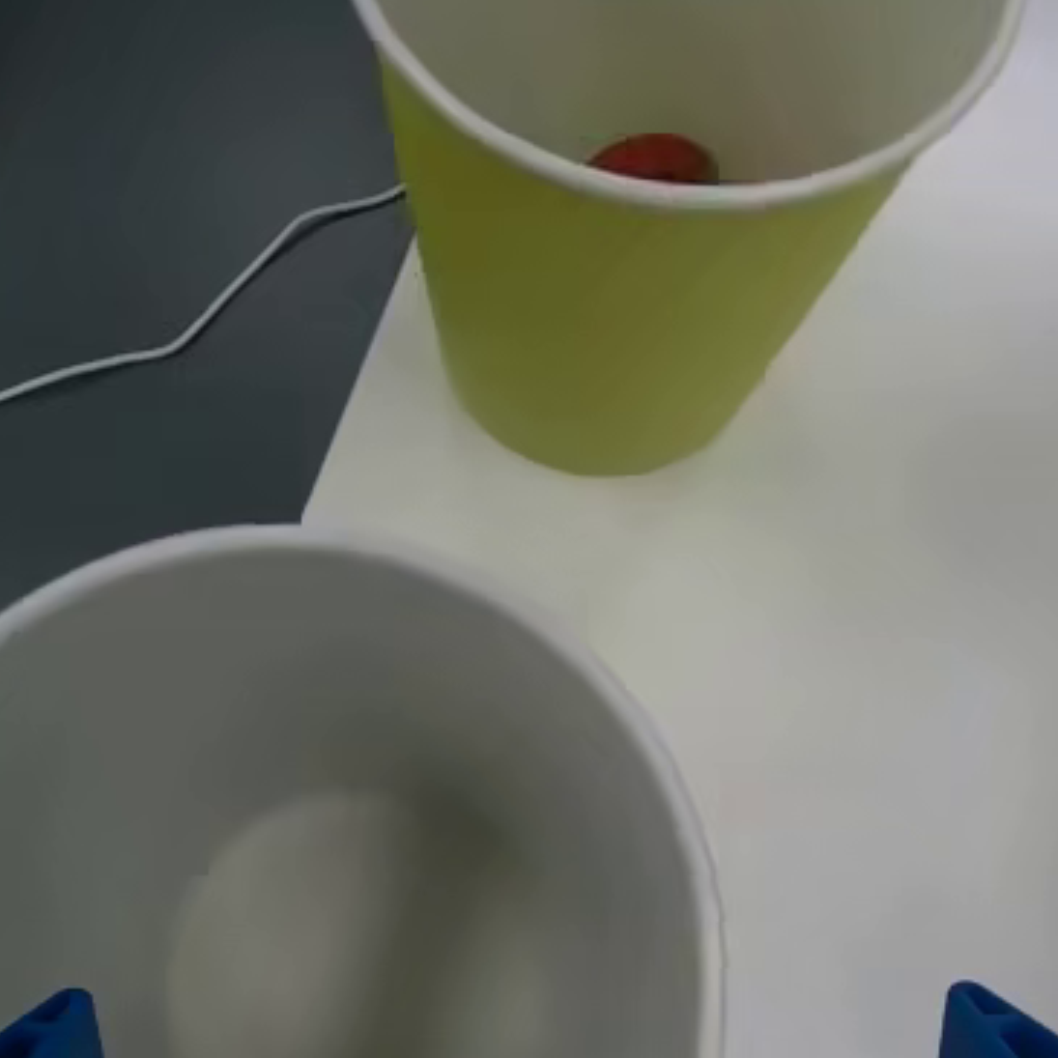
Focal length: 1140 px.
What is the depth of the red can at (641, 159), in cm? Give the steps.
Physical size: about 5.4 cm
Opposite edges: (592, 159), (711, 159)
Size in pixels = 711 - 592 = 119 px
Depth = focal length * physical size / size in pixels = 1140 * 5.4 / 119 = 51.7 cm
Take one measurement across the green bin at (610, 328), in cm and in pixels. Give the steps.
Physical size: about 16.7 cm
Opposite edges: (389, 118), (960, 118)
Size in pixels = 960 - 389 = 571 px
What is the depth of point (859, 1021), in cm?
48.4
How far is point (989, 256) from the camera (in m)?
0.591
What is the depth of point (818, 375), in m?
0.566
